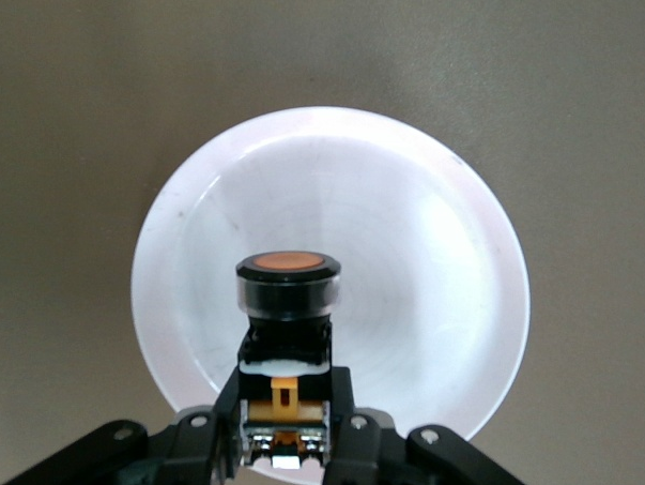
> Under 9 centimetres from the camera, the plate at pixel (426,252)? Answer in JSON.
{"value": false}
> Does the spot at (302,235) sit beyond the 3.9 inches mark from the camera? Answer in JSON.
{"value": true}
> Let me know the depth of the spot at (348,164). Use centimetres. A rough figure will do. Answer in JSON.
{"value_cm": 19}
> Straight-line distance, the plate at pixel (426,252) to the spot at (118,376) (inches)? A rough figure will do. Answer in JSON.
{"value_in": 7}
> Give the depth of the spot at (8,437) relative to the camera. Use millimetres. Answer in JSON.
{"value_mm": 249}
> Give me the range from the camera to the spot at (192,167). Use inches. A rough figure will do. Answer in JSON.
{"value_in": 7}
